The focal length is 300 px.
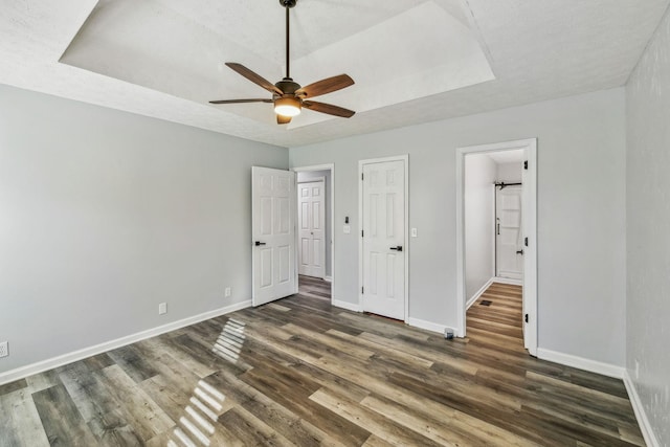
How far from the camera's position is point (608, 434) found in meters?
1.93

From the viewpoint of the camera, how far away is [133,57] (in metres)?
2.54

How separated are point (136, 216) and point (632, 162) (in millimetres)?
4668

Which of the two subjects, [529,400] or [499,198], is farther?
[499,198]

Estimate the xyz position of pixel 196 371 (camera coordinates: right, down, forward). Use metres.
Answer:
(-1.27, 1.35, 2.74)

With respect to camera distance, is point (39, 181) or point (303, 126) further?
point (303, 126)

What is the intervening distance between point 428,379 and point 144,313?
10.3 ft

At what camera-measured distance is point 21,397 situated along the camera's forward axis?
237 cm

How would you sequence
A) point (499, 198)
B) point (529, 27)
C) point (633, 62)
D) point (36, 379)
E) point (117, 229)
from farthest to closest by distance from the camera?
point (499, 198) → point (117, 229) → point (36, 379) → point (633, 62) → point (529, 27)

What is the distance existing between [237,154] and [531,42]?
3.60m

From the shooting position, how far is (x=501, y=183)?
614 centimetres

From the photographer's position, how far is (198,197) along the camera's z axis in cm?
390

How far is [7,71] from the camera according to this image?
2.34 meters

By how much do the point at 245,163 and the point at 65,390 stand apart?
3141 millimetres

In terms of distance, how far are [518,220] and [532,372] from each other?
13.4 ft

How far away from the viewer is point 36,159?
8.88 ft

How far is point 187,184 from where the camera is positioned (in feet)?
12.4

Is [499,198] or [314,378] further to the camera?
[499,198]

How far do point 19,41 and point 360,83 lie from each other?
8.73 ft

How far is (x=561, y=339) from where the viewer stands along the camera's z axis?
9.36 feet

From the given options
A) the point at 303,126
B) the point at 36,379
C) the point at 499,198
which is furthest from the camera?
the point at 499,198

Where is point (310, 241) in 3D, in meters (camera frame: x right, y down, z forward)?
(-0.55, 0.40, 6.63)

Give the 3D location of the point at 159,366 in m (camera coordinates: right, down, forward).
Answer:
(-1.66, 1.35, 2.82)
